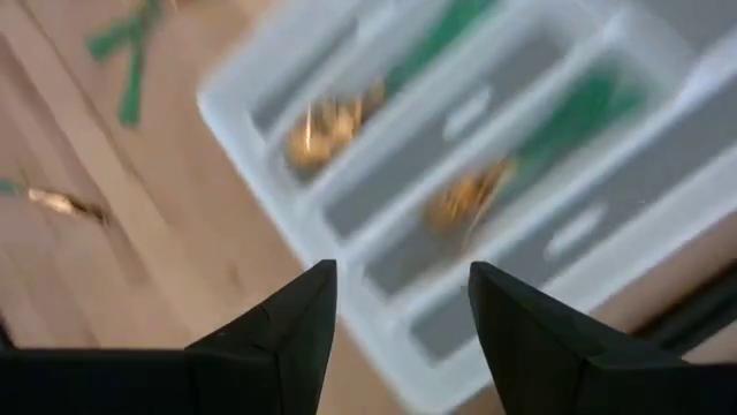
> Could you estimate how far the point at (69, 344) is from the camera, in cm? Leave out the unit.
38
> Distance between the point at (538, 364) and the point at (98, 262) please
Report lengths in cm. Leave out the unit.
44
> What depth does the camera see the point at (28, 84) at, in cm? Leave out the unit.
42
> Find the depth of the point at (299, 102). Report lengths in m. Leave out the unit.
0.33
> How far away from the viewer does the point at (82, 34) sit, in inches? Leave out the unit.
16
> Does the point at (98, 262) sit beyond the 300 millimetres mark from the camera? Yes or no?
yes
